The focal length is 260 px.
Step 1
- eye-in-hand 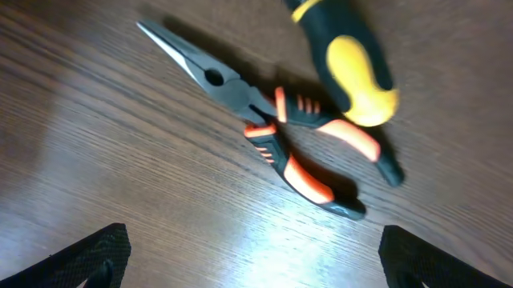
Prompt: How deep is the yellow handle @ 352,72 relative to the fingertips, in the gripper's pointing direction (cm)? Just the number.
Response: 4.4

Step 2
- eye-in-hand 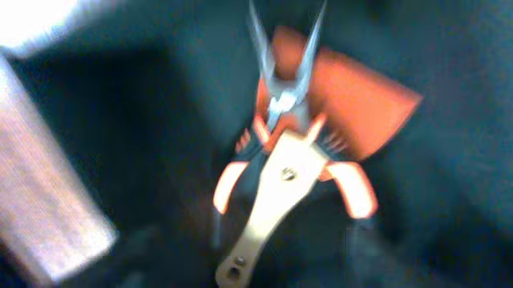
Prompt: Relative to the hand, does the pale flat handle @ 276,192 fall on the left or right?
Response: right

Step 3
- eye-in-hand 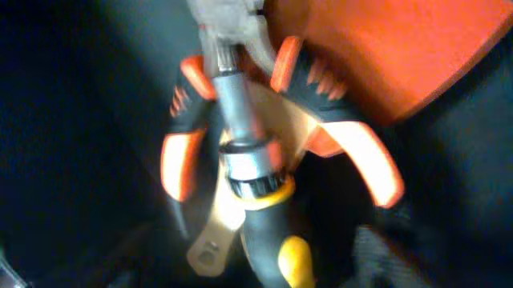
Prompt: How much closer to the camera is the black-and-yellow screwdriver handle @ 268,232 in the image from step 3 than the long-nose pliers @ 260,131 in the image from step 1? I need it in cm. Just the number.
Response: 4.0

